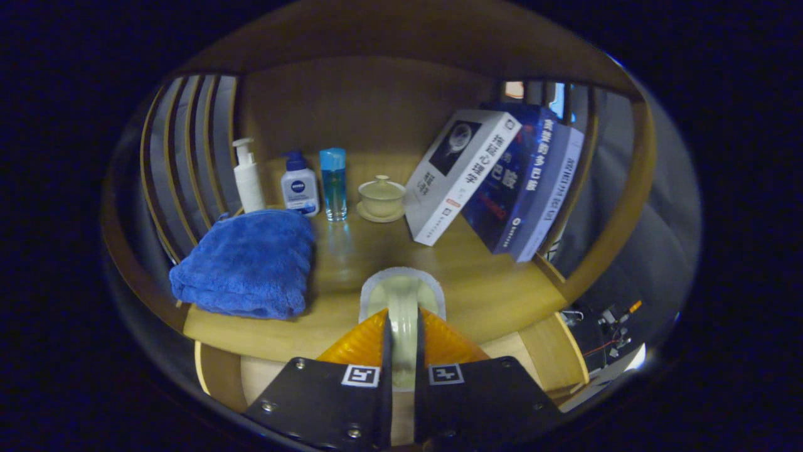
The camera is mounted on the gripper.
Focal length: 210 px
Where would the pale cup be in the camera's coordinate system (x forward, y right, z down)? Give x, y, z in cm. (31.3, -3.7, -6.8)
